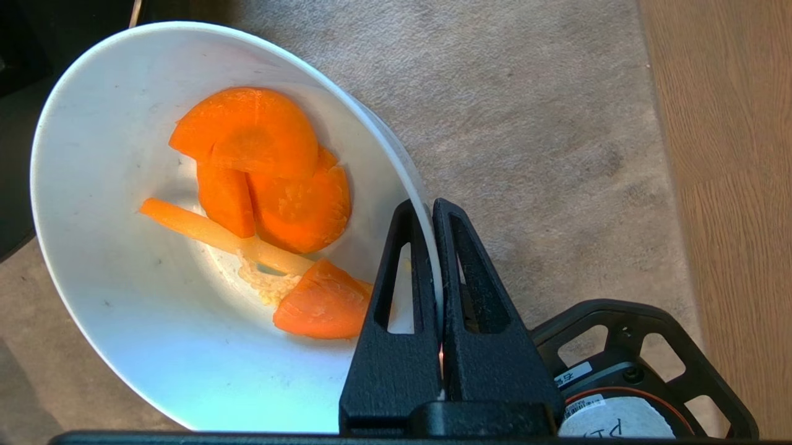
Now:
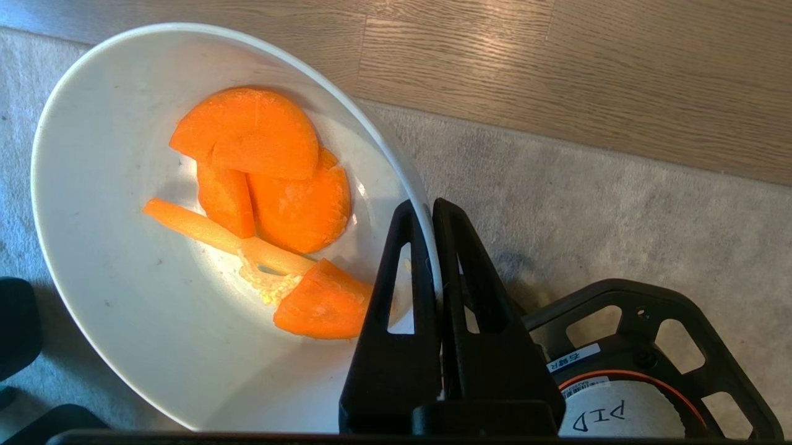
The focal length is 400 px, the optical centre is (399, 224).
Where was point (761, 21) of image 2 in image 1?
out of view
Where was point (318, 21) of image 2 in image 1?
out of view
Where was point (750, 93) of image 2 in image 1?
out of view
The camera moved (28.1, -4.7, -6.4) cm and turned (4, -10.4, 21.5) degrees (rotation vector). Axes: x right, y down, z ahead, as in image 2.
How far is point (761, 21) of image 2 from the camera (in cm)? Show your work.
In image 1: out of view, so can't triangulate
Estimated depth ≈ 62.6 cm
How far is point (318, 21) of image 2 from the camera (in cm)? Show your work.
In image 1: out of view, so can't triangulate
Estimated depth ≈ 72.4 cm
